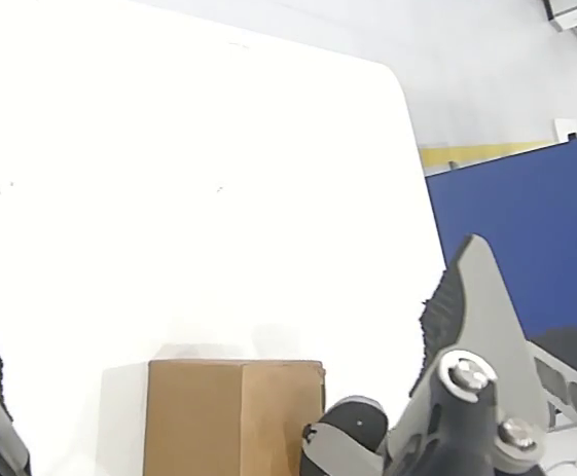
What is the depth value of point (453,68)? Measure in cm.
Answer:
Approximately 346.3 cm.
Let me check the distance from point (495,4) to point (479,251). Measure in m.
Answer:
Approximately 5.378 m.
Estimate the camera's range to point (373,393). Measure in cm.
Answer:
Approximately 53.2 cm.
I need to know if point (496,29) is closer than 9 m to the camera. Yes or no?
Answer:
Yes.
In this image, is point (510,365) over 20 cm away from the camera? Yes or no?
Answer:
No.
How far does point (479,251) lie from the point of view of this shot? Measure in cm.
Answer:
Approximately 12.4 cm.
